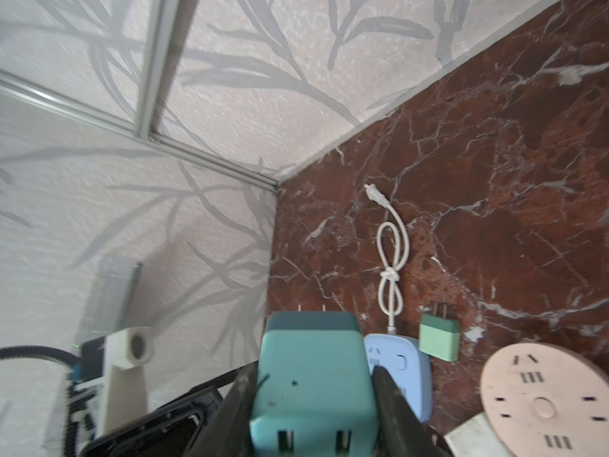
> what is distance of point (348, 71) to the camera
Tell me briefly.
In this image, the depth of point (348, 71) is roughly 476 millimetres.
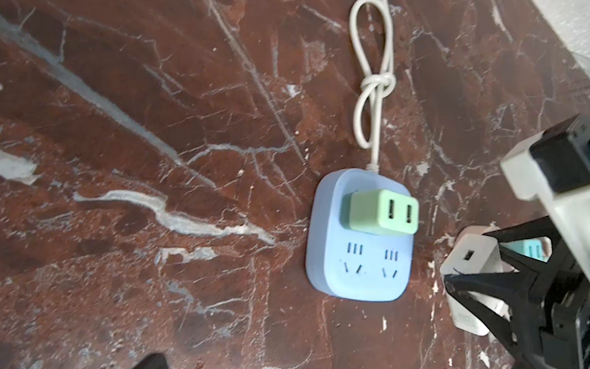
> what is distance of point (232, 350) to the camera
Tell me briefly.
In this image, the depth of point (232, 350) is roughly 254 millimetres.
